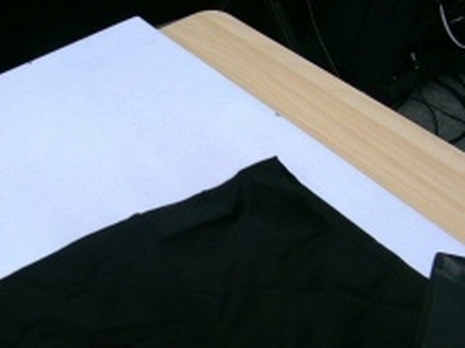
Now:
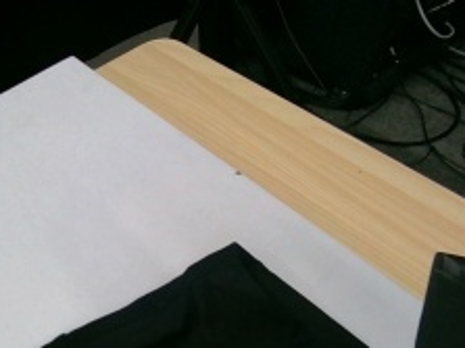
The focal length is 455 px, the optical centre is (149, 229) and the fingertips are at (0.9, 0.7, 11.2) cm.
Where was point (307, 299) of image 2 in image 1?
[328, 203]
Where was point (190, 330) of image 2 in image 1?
[237, 217]
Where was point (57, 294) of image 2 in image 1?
[127, 190]
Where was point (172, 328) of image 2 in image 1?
[225, 212]
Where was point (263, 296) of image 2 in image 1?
[297, 196]
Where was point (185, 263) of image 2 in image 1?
[233, 173]
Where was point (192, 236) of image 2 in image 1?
[239, 155]
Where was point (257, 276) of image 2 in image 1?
[292, 182]
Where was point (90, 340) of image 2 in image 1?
[160, 217]
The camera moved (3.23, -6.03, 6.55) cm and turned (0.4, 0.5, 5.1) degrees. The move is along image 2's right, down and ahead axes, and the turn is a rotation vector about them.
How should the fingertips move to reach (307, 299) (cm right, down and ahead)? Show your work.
Match in image 1: (328, 203)
Lens distortion: small
Without the rotation = (328, 203) rotated by (-0.4, -0.5, -5.1) degrees = (320, 191)
Parallax in y = 191 - 299 = -108 px
Pixels from centre = 191 - 229 = -38 px
Depth = (focal length * move down - pixels from centre * move ahead) / parallax = (455 * (-6.03) - (-38) * 6.55) / (-108) = (-2743.65 - (-248.9)) / (-108) = -2494.75 / (-108) = 23.1 cm
Right of the camera = (x - centre x) * depth / focal length = (307 - 149) * 23.1 / 455 = 8.0 cm
Down from the camera = (y - centre y) * depth / focal length = (299 - 229) * 23.1 / 455 = 3.6 cm
Offset = (right, down, depth) - fingertips = (8.0, 3.6, 23.1) - (0.9, 0.7, 11.2) = (7.1, 2.9, 11.9) cm
Is that point where the fingertips would close? no
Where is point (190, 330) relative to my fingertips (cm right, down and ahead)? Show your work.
Match in image 1: (237, 217)
Lens distortion: small
Without the rotation = (237, 217) rotated by (-0.4, -0.5, -5.1) degrees = (232, 213)
Parallax in y = 213 - 330 = -117 px
Pixels from centre = 213 - 229 = -16 px
Depth = (focal length * move down - pixels from centre * move ahead) / parallax = (455 * (-6.03) - (-16) * 6.55) / (-117) = (-2743.65 - (-104.8)) / (-117) = -2638.85 / (-117) = 22.6 cm
Right of the camera = (x - centre x) * depth / focal length = (190 - 149) * 22.6 / 455 = 2.0 cm
Down from the camera = (y - centre y) * depth / focal length = (330 - 229) * 22.6 / 455 = 5.0 cm
Offset = (right, down, depth) - fingertips = (2.0, 5.0, 22.6) - (0.9, 0.7, 11.2) = (1.1, 4.3, 11.4) cm
Is that point where the fingertips would close? no
